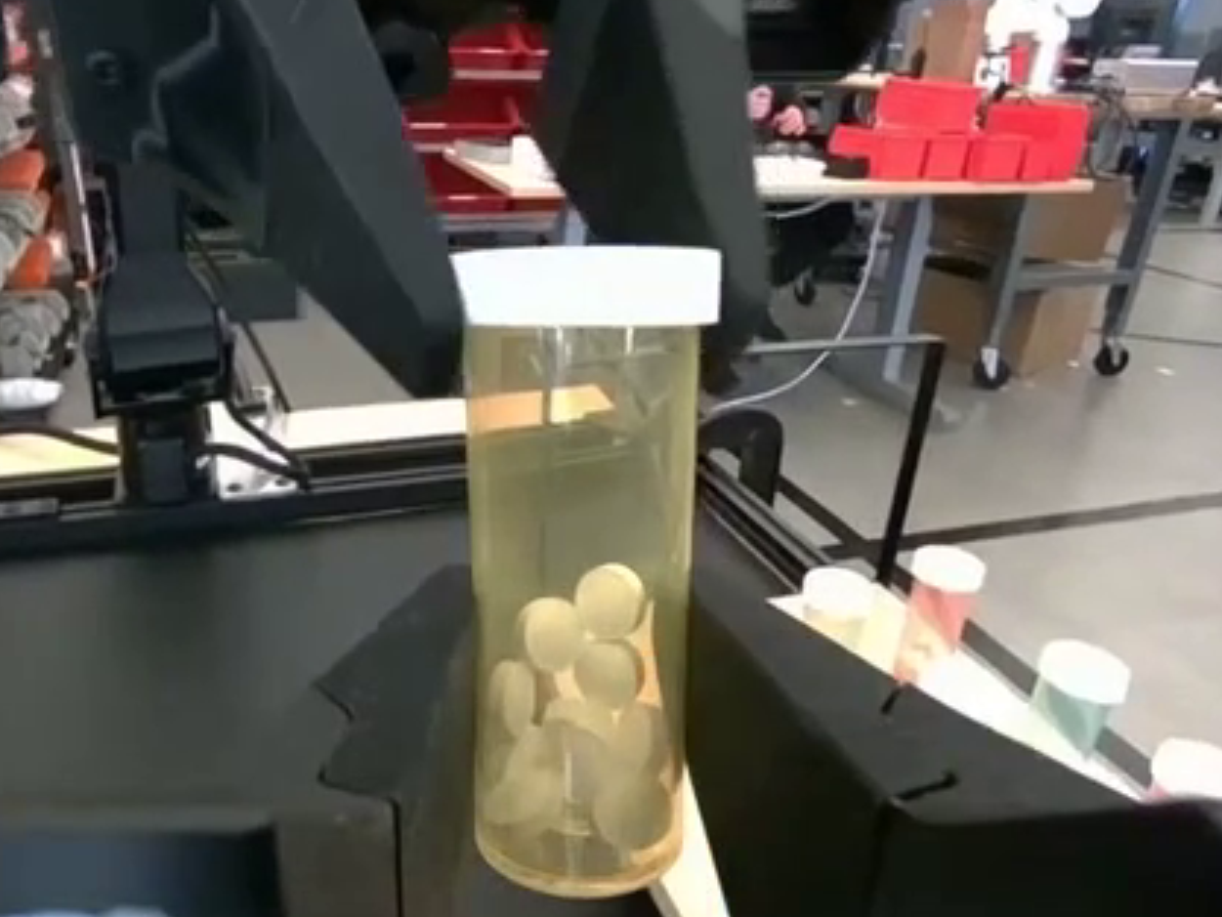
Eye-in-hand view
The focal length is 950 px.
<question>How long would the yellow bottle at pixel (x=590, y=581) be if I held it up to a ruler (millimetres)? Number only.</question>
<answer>62</answer>
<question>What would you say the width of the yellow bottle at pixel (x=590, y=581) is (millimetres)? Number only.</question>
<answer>21</answer>
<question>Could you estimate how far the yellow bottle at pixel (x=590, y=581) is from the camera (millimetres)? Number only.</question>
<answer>90</answer>
